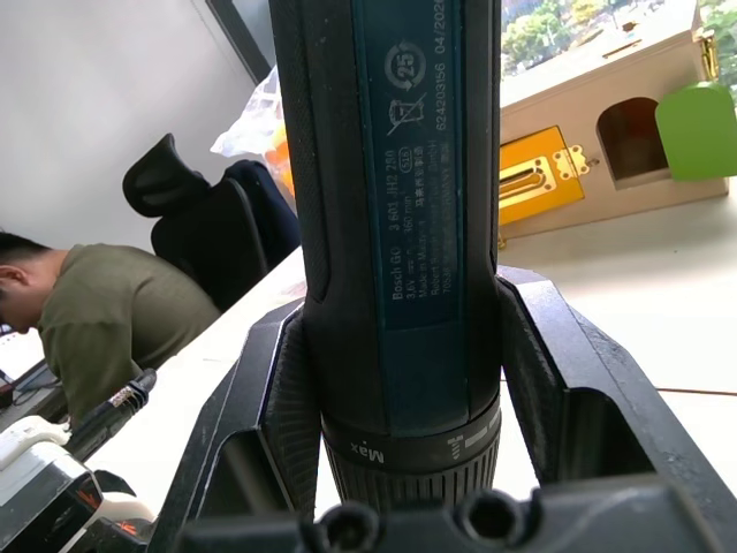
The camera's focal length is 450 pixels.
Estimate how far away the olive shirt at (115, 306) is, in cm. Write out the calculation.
Physical span ≈ 27.7 cm
Edges: (45, 355), (174, 267)
Span in pixels = √((174 − 45)² + (355 − 267)²) = 156 px
Distance from the camera = focal length × physical span ÷ span in pixels = 450 × 27.7 ÷ 156 = 79.9 cm
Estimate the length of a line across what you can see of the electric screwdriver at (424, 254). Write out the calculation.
Physical span ≈ 3.1 cm
Edges: (304, 255), (494, 254)
Span in pixels = √((494 − 304)² + (255 − 254)²) = 190 px
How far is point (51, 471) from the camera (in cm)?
13.3
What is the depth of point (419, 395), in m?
0.08
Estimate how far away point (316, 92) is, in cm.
6.2
